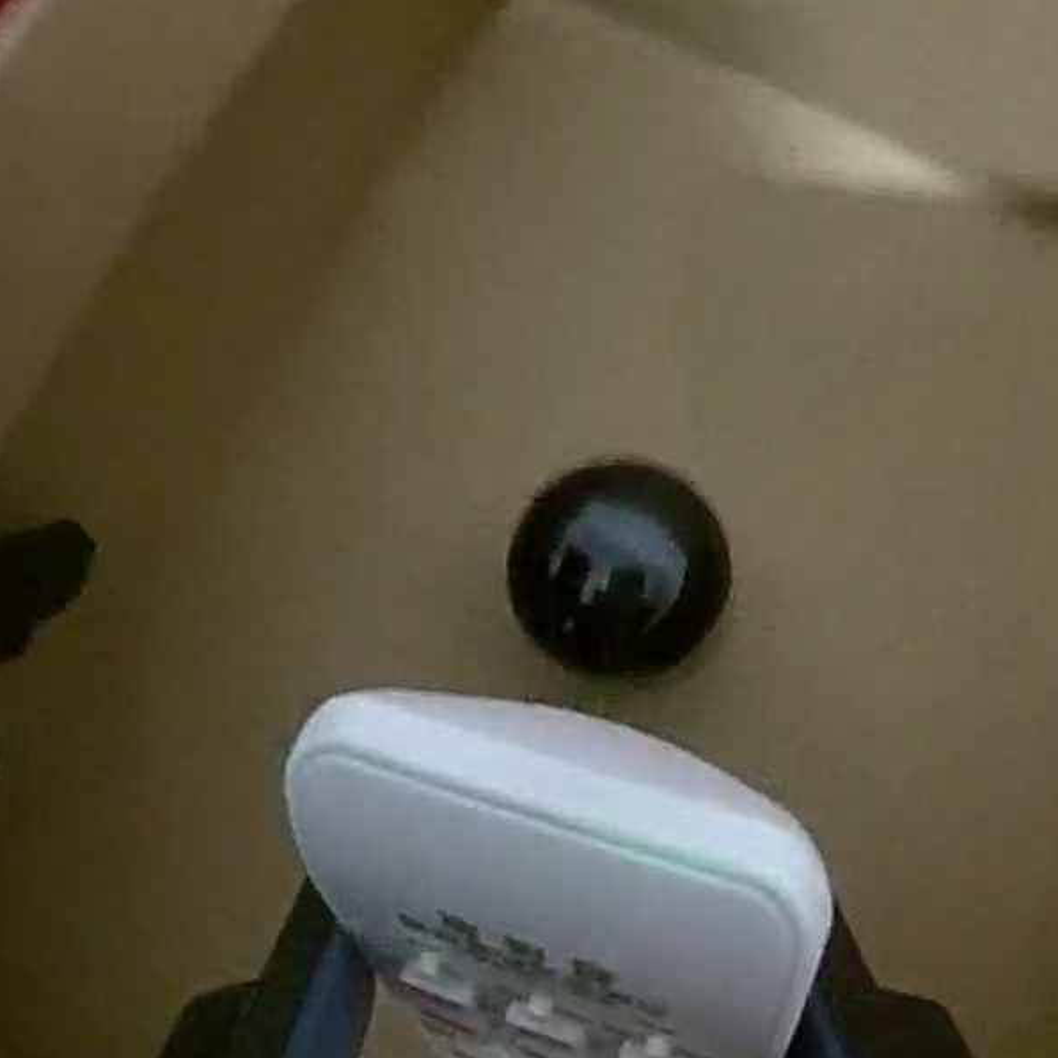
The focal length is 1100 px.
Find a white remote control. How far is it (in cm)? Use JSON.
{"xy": [595, 922], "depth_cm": 8.9}
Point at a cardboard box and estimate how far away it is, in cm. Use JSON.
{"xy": [783, 71], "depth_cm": 21.0}
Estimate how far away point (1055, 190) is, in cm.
19.5
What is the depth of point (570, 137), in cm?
22.2
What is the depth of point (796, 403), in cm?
20.8
